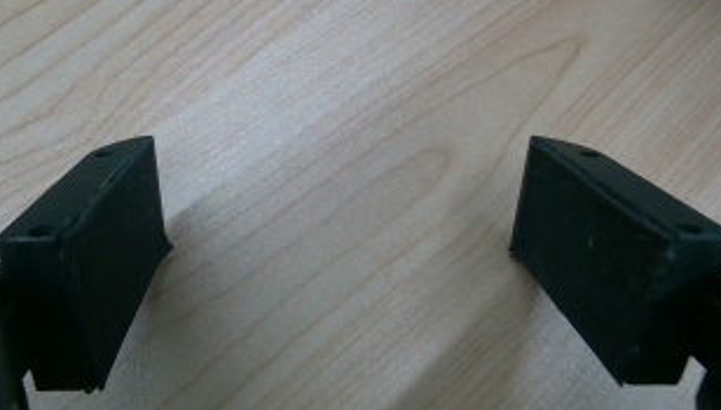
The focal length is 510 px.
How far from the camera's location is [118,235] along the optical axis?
7.4cm

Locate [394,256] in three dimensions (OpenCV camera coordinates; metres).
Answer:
(0.007, 0.010, 0.104)

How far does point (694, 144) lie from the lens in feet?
0.401

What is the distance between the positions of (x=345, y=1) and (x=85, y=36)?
0.215 feet

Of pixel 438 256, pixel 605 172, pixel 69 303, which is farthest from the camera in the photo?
pixel 438 256

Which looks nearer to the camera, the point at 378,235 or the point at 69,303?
the point at 69,303

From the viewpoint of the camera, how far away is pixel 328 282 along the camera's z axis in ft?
0.331

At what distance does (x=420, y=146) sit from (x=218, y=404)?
6.7cm

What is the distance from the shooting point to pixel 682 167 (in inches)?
4.69

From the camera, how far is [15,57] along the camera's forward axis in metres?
0.113

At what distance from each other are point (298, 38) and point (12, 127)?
2.72 inches

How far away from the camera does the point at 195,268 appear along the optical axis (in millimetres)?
99

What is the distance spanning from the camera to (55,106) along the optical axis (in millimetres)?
109

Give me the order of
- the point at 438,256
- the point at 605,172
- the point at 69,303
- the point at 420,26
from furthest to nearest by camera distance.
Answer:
1. the point at 420,26
2. the point at 438,256
3. the point at 605,172
4. the point at 69,303

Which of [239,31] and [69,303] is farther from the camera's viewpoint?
[239,31]

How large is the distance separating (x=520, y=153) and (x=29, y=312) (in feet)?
0.324

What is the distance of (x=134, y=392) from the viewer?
89 millimetres

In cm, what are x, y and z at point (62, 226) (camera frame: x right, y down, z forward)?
(-3.8, 0.3, 6.2)

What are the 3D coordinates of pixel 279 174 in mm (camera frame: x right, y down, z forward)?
(-18, -7, 109)

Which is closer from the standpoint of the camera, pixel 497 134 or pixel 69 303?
pixel 69 303

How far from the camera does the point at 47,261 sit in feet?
0.199

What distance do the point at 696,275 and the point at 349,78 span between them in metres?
0.078
